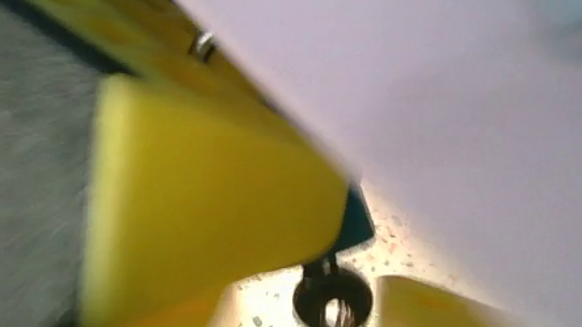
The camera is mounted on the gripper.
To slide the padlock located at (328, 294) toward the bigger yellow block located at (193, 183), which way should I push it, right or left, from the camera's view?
left
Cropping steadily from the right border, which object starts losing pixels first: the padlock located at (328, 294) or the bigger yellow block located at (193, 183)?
the padlock
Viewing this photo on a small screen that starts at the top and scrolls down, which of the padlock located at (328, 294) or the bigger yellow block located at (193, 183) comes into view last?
the padlock
